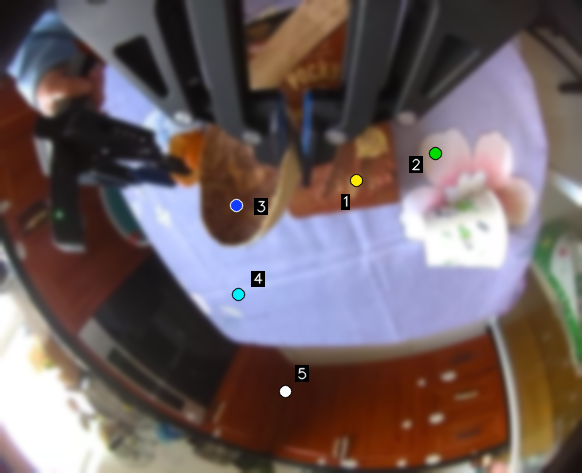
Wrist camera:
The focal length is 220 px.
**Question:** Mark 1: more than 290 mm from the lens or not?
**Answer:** no

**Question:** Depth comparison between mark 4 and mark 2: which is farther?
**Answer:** mark 4

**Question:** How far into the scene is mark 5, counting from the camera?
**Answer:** about 1138 mm

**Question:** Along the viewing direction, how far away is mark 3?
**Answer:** about 154 mm

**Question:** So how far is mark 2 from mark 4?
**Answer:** about 342 mm

